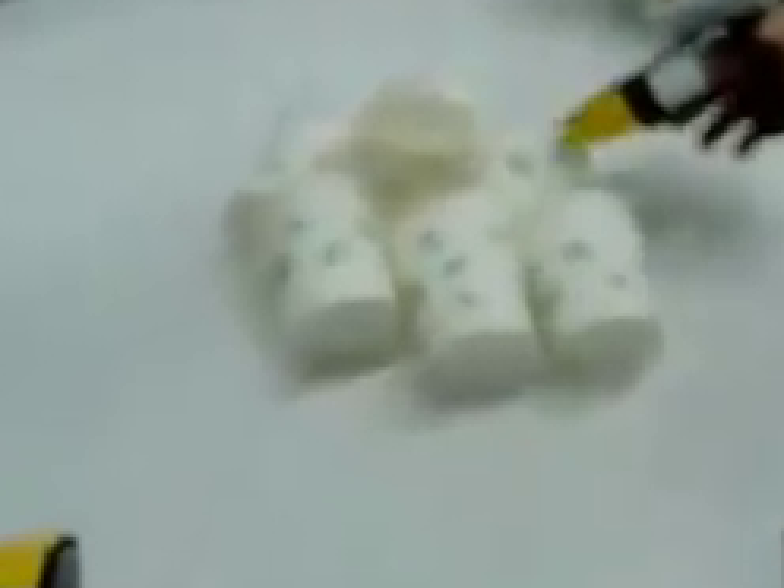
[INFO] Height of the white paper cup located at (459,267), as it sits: 6.4 cm
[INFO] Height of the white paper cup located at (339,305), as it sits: 6.2 cm
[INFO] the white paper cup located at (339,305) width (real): 5.4 cm
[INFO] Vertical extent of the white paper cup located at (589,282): 6.4 cm
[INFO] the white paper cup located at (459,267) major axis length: 9.7 cm
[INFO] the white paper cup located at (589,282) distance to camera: 31.4 cm
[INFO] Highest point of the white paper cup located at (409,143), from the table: 8.3 cm
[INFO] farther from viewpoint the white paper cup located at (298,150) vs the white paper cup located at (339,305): the white paper cup located at (298,150)
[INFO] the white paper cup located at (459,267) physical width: 4.9 cm
